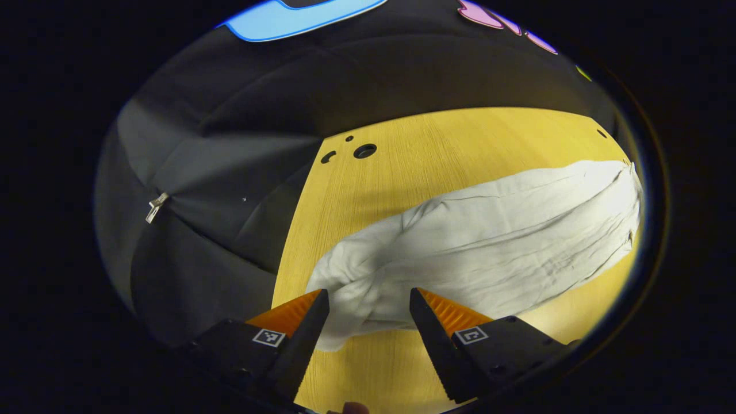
Question: Checking: how far is the spot at <442, 165> from my camera right now? A rough figure will do. Don't use digits.
Answer: Thirty centimetres

Question: Checking: how far is the spot at <337, 148> from my camera right now? A rough figure will do. Don't use digits.
Answer: Forty-eight centimetres

Question: Checking: how far is the spot at <499, 247> from my camera right now? A rough figure will do. Don't use digits.
Answer: Sixteen centimetres

Question: Checking: how far is the spot at <520, 160> from my camera right now? A rough figure will do. Don't use digits.
Answer: Twenty-four centimetres

Question: Checking: how far is the spot at <370, 277> from my camera right now? A rough figure will do. Don't use digits.
Answer: Twenty centimetres

Question: Checking: how far is the spot at <253, 100> from my camera right now? A rough figure will do. Don't use digits.
Answer: Thirty centimetres

Question: How much distance separates the camera from the spot at <248, 153>? A rough figure will do. Don't use digits.
Answer: Forty-five centimetres

